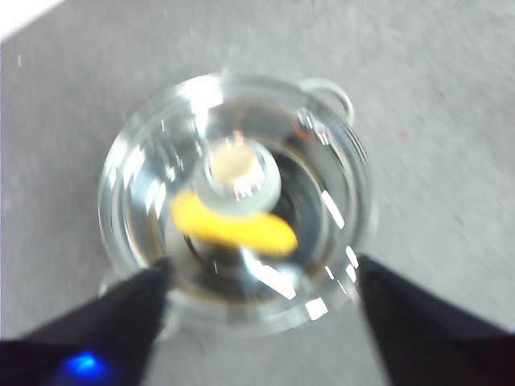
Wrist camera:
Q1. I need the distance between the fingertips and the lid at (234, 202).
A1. 6.0 inches.

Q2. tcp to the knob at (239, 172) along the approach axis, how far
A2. 5.8 inches.

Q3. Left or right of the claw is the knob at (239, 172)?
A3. Left.

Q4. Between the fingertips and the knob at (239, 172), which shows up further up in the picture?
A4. The knob at (239, 172).

